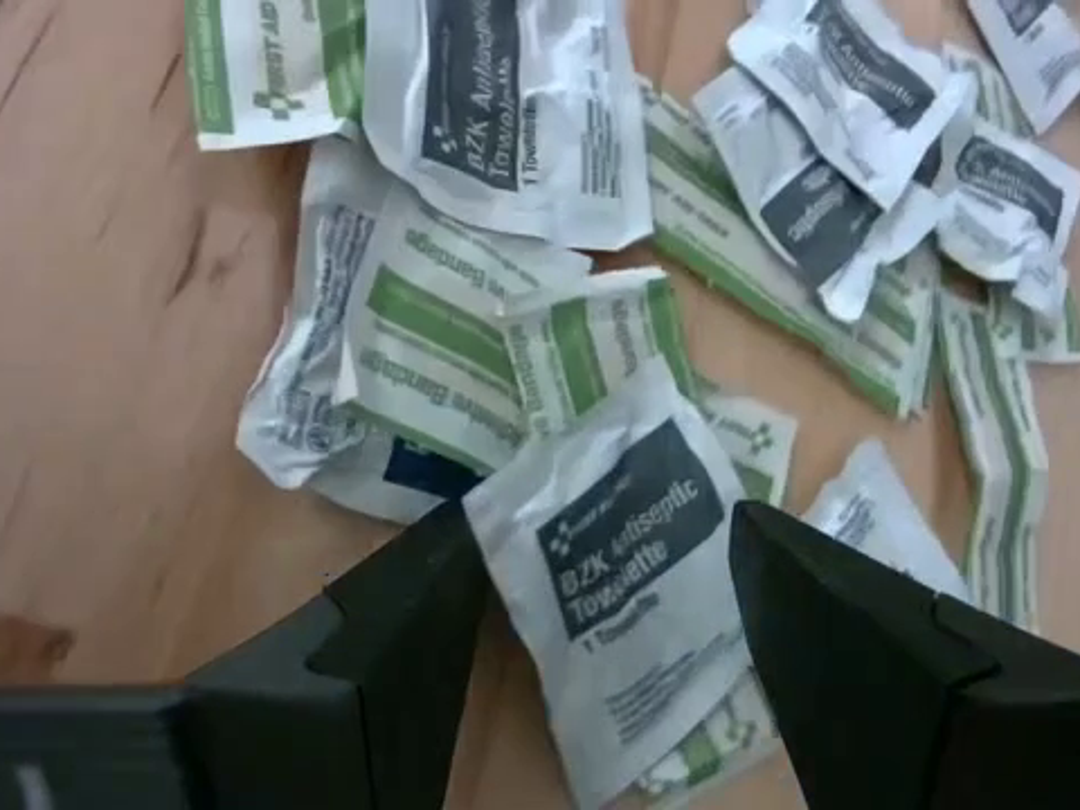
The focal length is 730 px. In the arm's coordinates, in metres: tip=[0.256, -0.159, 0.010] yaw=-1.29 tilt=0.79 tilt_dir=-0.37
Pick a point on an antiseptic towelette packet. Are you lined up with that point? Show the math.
Antiseptic towelette packet: at (617, 572)
Spot straight below the gripper: (603, 539)
Offset right in the image: about 0.003 m
Offset up in the image: about -0.005 m
Image right, in the arm's axes = (cos(yaw), sin(yaw)) = (cos(-1.29), sin(-1.29)) = (0.277, -0.961)
Image up, in the arm's axes = (-sin(yaw), cos(yaw)) = (0.961, 0.277)
Move = offset right * image right + offset up * image up = 0.003 * (0.277, -0.961) + (-0.005) * (0.961, 0.277) = (-0.004, -0.004) m
Target = tip + move = (0.256, -0.159) + (-0.004, -0.004) = (0.252, -0.163) m
Distance to move = sqrt((-0.004)^2 + (-0.004)^2) = 0.006 m
Lined up (within 0.02 m)? 0.006 < 0.02, so yes
